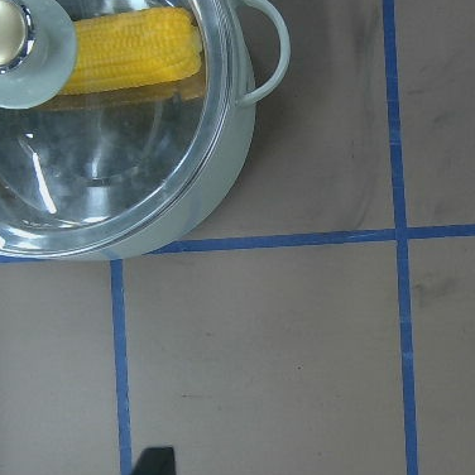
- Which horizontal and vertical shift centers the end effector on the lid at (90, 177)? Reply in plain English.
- I'd say 7.0 inches left and 3.1 inches up.
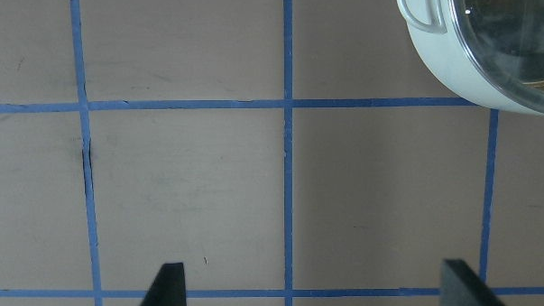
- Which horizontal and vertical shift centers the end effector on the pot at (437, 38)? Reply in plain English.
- I'd say 5.2 inches right and 4.3 inches up.
